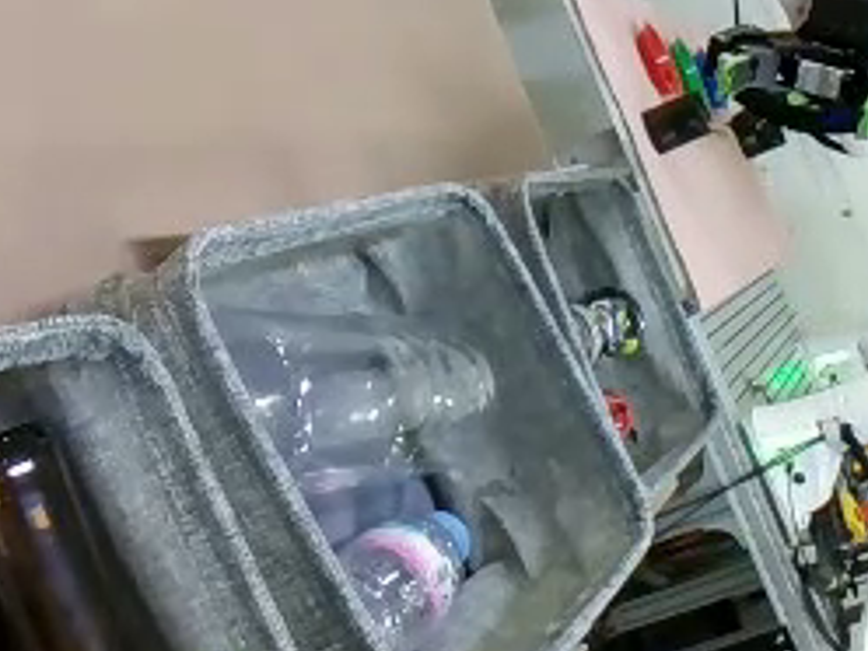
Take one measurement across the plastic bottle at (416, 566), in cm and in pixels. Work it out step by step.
Real size ≈ 4.8 cm
Edges: (389, 521), (443, 611)
Size in pixels = √((443 - 389)² + (611 - 521)²) = 105 px
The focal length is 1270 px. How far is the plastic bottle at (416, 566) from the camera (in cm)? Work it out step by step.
Depth = focal length × real size / size in pixels = 1270 × 4.8 / 105 = 58.1 cm
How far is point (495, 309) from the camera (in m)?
0.70
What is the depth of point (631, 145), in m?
2.04
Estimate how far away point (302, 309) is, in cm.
63.9
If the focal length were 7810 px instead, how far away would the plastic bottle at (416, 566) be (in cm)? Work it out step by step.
Depth = focal length × real size / size in pixels = 7810 × 4.8 / 105 = 357.0 cm
